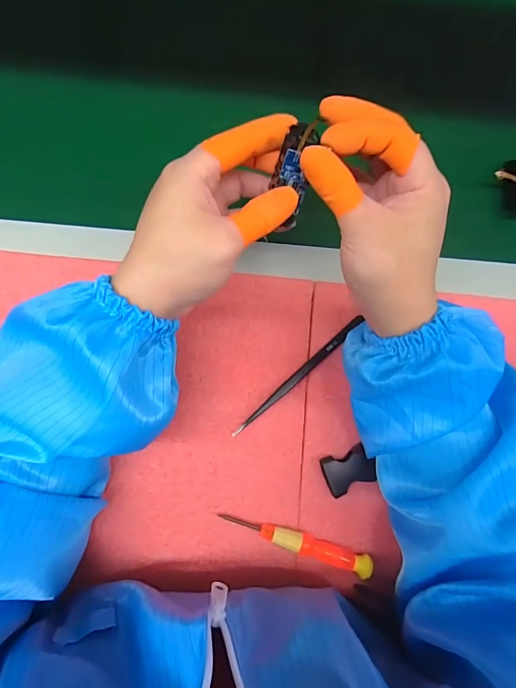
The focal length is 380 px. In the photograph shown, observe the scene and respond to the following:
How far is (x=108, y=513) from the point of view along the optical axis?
28.3 centimetres

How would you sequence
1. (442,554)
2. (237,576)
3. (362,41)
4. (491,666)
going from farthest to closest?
(362,41), (237,576), (442,554), (491,666)

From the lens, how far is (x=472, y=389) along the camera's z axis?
0.218 m

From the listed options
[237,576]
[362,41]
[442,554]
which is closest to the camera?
[442,554]

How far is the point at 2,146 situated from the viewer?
1216 millimetres

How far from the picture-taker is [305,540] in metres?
0.281

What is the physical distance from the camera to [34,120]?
1.257 metres

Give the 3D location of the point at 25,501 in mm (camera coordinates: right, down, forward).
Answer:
(-126, 86, 206)

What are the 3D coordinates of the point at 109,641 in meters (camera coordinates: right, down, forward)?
(-0.084, 0.168, 0.214)

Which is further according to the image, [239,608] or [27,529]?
[239,608]

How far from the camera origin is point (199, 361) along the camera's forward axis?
0.298m

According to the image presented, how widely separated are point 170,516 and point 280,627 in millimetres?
108

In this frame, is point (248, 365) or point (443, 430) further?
point (248, 365)

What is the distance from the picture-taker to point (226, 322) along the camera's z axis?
0.991 ft

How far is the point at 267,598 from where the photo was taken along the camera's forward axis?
242 mm

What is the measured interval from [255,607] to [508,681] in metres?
0.132

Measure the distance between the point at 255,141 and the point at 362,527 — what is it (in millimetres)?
279

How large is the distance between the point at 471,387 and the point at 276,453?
0.479ft

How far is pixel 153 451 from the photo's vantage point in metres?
0.287

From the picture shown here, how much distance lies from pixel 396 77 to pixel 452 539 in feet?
3.326

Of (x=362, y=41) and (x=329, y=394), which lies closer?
(x=329, y=394)

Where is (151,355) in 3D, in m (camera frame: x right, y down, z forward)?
(-0.061, 0.006, 0.217)

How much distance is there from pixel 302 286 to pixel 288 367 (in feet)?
0.218
